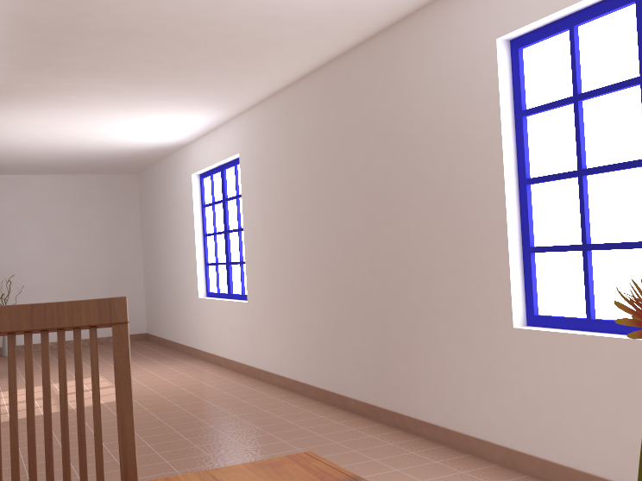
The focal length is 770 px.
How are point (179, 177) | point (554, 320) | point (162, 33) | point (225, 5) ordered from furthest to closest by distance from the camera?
point (179, 177) > point (162, 33) > point (225, 5) > point (554, 320)

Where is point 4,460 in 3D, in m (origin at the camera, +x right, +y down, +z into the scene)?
(-1.89, 1.32, 4.65)

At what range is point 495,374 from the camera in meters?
3.88

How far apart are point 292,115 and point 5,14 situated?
2.49m

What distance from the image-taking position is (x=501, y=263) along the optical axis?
380cm

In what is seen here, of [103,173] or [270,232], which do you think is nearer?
[270,232]

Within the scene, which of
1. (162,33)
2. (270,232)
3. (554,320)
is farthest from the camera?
(270,232)

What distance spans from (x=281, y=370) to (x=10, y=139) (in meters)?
3.84

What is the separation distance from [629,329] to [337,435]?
6.97 feet

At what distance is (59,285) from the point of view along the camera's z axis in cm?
1115

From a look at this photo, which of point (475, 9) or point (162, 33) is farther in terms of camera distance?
point (162, 33)

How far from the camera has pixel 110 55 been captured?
16.6 ft

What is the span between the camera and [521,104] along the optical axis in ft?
12.3

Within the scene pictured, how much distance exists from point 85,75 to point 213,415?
2.61m

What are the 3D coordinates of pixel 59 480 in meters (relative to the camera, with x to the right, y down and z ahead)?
(-1.39, 1.28, 4.13)

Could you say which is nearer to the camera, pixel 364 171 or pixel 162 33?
pixel 162 33

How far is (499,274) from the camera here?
3.82 meters

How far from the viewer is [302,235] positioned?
19.9 feet

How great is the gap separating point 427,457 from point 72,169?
801 cm

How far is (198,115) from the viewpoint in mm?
7270

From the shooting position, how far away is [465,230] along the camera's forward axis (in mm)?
4068

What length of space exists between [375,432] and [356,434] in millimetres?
119

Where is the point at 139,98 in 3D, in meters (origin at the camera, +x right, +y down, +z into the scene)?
(-1.50, -1.17, 6.39)
